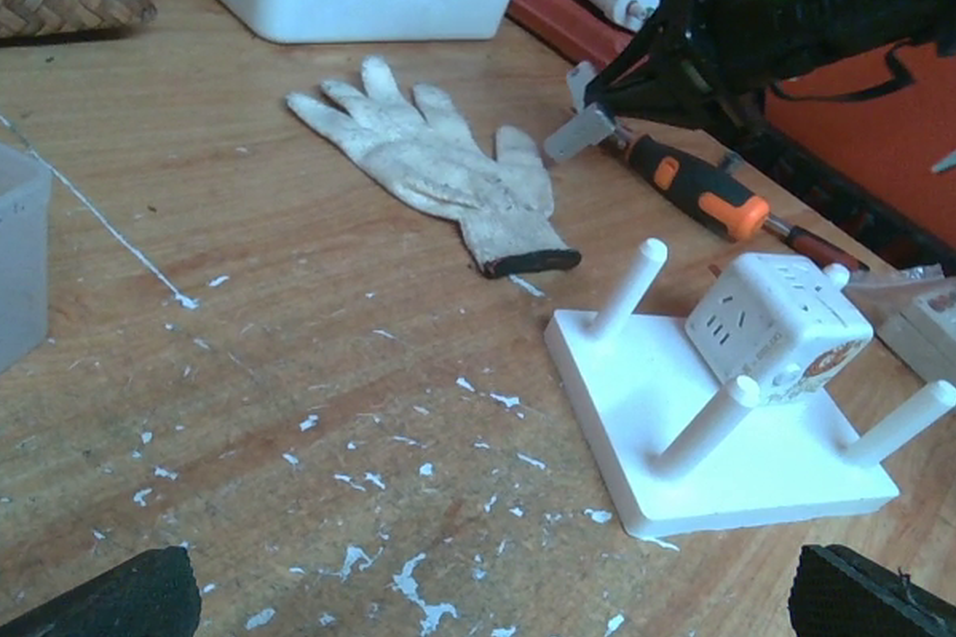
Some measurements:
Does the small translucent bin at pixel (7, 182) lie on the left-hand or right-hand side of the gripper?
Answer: Left.
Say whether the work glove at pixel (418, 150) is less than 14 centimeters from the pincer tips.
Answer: No.
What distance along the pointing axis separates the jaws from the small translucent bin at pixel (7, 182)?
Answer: 4.8 inches.
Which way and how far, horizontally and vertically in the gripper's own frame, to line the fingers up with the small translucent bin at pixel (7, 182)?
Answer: 5.9 inches left, 1.5 inches up.
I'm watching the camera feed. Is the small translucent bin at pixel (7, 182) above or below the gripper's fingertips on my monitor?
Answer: Above.
